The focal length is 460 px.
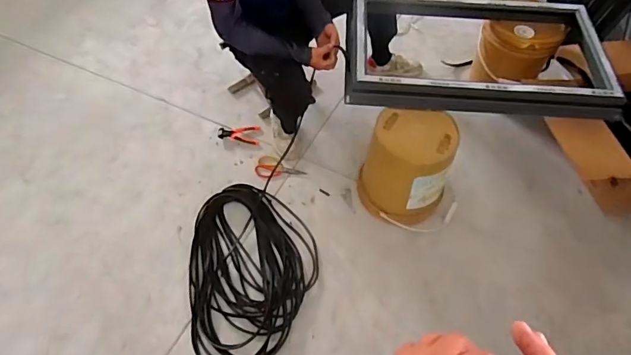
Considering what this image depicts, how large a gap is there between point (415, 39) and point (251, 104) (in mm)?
901

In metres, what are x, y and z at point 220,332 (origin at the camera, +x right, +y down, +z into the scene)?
(-0.293, 0.481, 1.429)

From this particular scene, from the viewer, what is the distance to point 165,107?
1.937 meters

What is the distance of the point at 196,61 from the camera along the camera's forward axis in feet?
7.083

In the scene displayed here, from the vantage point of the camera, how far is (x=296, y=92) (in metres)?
1.555

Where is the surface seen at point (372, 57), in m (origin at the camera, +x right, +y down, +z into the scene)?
(0.246, -0.519, 2.000)

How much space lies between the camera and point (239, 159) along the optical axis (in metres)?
1.817

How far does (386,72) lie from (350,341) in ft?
3.876

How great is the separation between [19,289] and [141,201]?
1.516 ft

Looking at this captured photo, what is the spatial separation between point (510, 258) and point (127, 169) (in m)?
1.459

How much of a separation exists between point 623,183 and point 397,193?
30.07 inches

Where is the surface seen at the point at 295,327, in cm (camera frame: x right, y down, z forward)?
(-6.4, 46.7, 143.2)

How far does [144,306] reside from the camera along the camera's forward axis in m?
1.486

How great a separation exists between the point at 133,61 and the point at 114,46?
149mm

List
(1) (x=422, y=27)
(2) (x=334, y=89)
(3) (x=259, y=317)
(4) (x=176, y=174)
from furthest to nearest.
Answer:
1. (1) (x=422, y=27)
2. (2) (x=334, y=89)
3. (4) (x=176, y=174)
4. (3) (x=259, y=317)

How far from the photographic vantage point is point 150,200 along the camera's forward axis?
1680mm

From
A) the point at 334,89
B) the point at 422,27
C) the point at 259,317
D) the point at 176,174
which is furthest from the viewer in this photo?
the point at 422,27

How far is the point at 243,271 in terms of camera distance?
1535mm

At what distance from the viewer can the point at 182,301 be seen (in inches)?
58.55

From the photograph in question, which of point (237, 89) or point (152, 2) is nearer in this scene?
point (237, 89)

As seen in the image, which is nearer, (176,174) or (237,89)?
(176,174)

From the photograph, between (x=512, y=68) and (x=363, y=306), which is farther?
(x=512, y=68)

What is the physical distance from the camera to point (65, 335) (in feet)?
4.675
